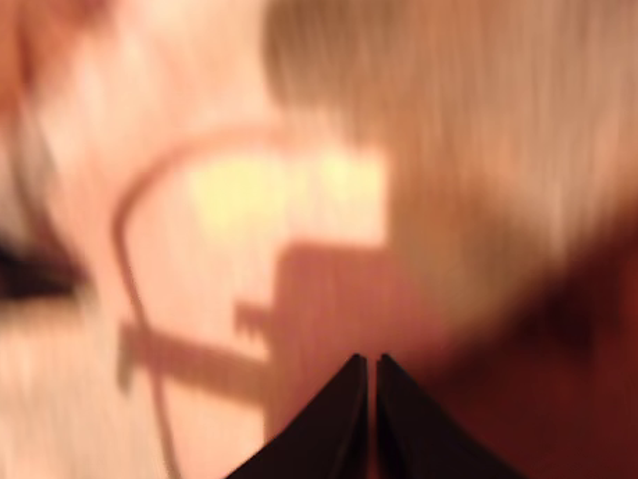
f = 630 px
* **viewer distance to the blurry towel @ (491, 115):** 15.1 centimeters
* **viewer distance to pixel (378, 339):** 16.5 centimeters
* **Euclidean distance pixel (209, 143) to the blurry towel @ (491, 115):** 8.1 centimeters
